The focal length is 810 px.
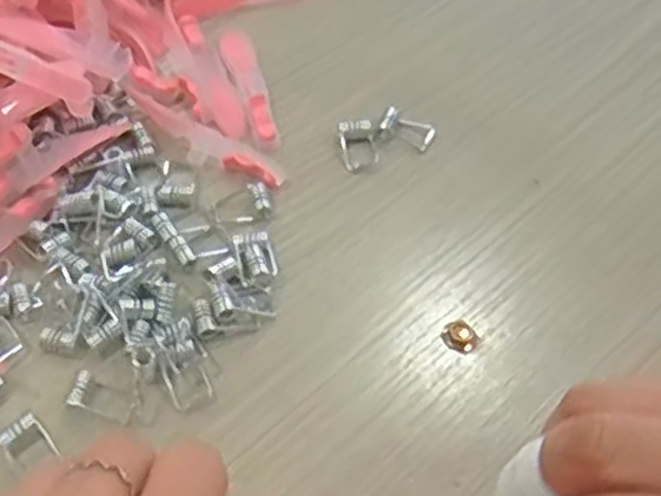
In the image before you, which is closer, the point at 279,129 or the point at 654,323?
the point at 654,323

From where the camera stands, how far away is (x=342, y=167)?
0.331 metres

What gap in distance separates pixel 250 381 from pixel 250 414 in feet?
0.040

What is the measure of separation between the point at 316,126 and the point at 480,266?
0.303 feet

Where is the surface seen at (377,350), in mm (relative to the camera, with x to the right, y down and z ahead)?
(16, 35, 283)

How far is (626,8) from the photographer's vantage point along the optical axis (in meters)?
0.416

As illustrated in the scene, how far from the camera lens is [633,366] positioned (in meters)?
0.284

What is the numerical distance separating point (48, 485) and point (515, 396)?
6.05 inches

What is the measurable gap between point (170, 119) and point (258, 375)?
0.386 feet

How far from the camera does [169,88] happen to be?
0.347 meters

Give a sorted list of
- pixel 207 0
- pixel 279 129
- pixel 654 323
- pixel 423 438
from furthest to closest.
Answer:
pixel 207 0, pixel 279 129, pixel 654 323, pixel 423 438

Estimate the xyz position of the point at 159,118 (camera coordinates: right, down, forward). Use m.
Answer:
(-0.071, -0.054, 0.331)

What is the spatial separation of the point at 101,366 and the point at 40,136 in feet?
0.350

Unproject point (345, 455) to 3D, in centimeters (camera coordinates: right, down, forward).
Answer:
(0.5, 6.6, 26.1)

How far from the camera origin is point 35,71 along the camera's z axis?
295 millimetres

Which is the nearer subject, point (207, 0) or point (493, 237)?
point (493, 237)

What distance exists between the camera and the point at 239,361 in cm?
27.8

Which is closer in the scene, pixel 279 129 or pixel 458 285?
pixel 458 285

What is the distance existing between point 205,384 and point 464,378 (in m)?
0.087

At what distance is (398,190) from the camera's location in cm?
32.6

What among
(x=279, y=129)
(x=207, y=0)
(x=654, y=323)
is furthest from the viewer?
(x=207, y=0)

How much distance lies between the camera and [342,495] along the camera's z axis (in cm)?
25.2

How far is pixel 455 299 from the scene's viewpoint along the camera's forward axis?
0.956 ft
